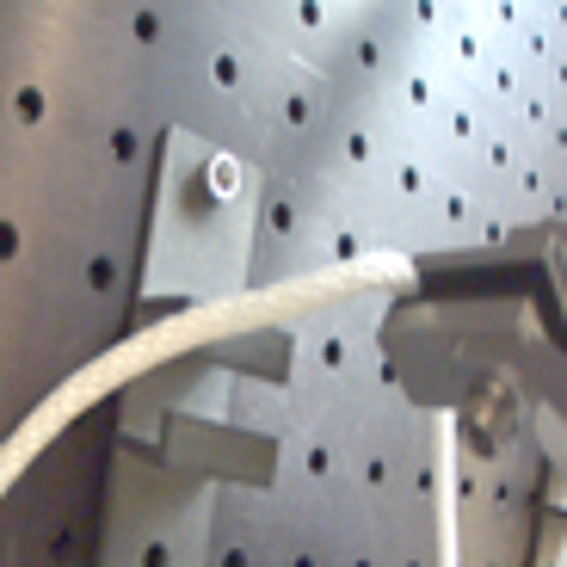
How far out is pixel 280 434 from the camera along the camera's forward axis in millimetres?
179

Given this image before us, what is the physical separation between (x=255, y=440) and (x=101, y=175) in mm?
59

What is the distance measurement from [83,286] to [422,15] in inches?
5.87

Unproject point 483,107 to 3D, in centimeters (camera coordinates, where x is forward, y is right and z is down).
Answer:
(24.2, 7.8, -5.2)

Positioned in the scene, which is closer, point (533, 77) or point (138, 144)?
point (138, 144)

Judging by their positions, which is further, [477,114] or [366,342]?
[477,114]

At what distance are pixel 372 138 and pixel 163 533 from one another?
0.367ft

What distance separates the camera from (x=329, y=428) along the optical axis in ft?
0.62

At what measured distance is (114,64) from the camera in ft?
0.50

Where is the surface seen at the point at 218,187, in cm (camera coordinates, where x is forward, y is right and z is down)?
(16.4, -1.6, -1.8)

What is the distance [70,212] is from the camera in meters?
0.14

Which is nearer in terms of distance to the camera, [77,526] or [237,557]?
[77,526]

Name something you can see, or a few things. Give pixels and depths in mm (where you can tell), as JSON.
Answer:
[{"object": "fixture", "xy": [194, 237], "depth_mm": 160}, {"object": "cable", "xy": [169, 335]}]

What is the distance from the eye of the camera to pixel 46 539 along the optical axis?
13.8 cm

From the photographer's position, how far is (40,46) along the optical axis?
14.0 cm

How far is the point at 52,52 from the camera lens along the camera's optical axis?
0.465 feet

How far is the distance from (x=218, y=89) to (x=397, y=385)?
0.302 feet

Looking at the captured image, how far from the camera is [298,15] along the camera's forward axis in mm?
187
